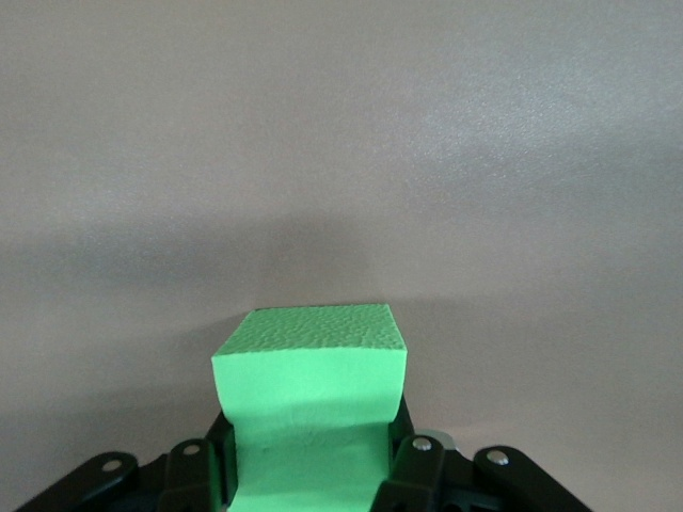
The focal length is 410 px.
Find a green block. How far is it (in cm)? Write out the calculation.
Pixel: (310, 378)
Opposite edges: (225, 413), (397, 406)
Size in pixels = sqrt((397 - 225)^2 + (413 - 406)^2) = 172 px
Real size: about 5.3 cm
Depth = focal length * real size / size in pixels = 410 * 5.3 / 172 = 12.6 cm
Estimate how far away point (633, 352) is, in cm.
18.6
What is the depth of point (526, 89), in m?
0.169
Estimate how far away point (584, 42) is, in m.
0.166
